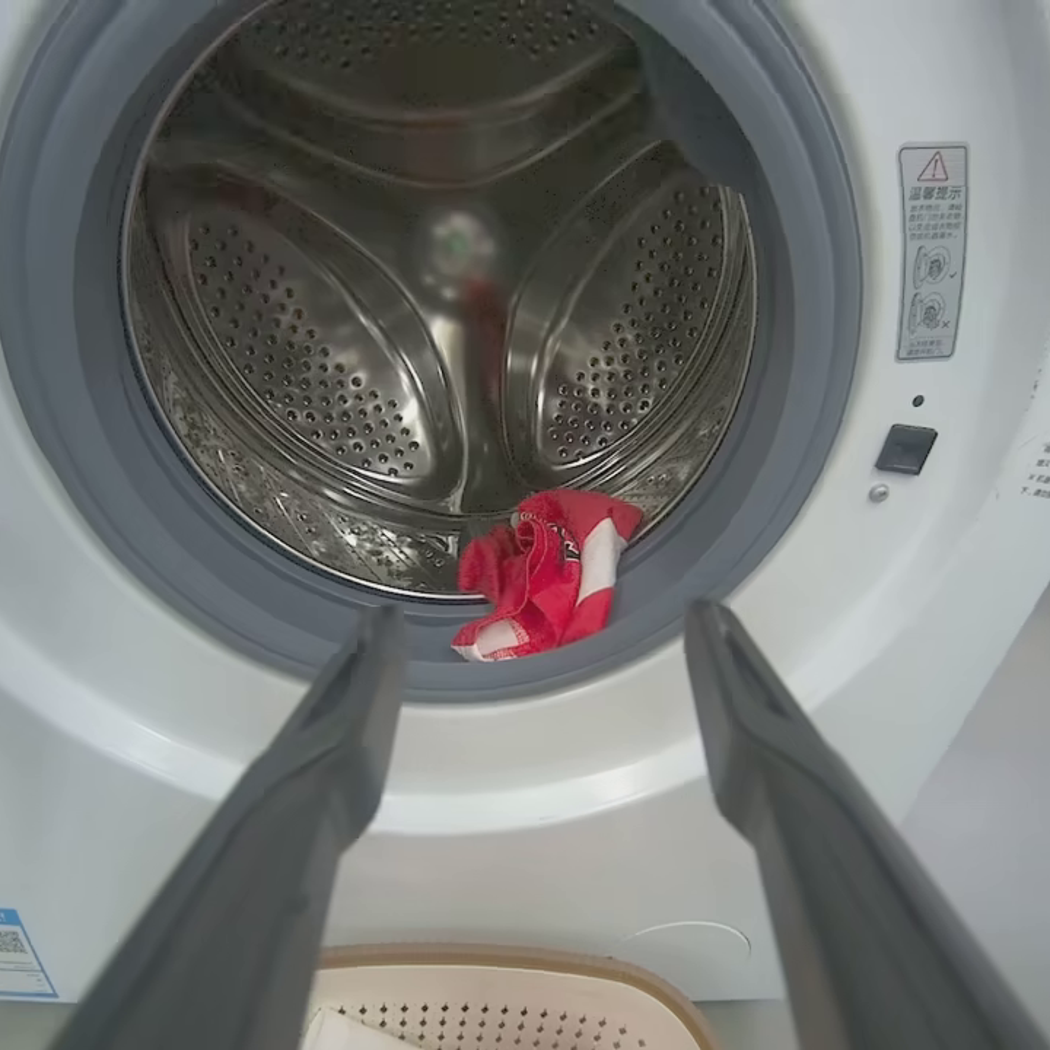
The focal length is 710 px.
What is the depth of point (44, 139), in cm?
22.9
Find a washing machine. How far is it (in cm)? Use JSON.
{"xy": [177, 289], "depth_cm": 60.5}
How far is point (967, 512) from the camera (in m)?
0.328
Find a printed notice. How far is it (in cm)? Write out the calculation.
Position in the image: (935, 191)
Edge pixels: (932, 359), (934, 146)
Size in pixels = √((934 − 932)² + (359 − 146)²) = 213 px
True size ≈ 8.2 cm
Distance = focal length × true size ÷ size in pixels = 710 × 8.2 ÷ 213 = 27.3 cm
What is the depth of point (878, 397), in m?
0.309
